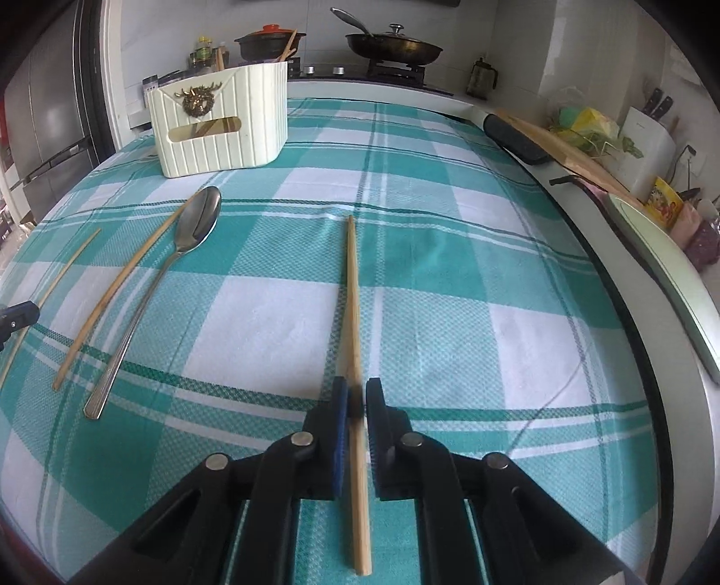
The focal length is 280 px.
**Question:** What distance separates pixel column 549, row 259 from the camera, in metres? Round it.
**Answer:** ~0.22 metres

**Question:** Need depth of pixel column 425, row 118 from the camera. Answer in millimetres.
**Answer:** ~504 millimetres

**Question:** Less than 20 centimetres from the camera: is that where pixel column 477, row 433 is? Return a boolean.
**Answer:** True

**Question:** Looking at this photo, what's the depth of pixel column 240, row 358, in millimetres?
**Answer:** ~137 millimetres

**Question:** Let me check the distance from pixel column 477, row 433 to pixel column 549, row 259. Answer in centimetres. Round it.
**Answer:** ~20 centimetres

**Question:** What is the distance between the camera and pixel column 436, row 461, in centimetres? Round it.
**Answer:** ~7 centimetres

